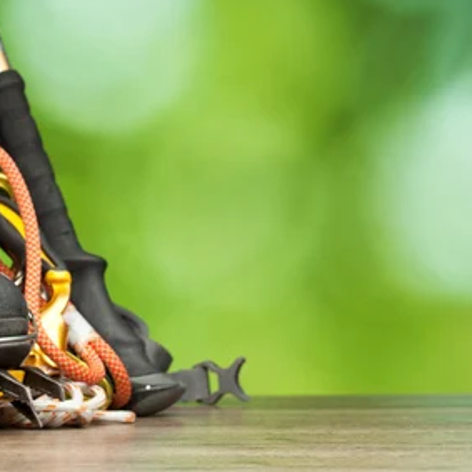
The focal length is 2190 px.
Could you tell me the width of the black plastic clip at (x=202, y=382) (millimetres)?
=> Approximately 36 millimetres.
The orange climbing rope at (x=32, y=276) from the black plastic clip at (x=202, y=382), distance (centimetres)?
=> Around 26.2 centimetres.
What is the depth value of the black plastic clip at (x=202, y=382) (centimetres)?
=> It's roughly 181.9 centimetres from the lens.
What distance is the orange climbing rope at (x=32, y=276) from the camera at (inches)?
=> Around 63.9 inches.
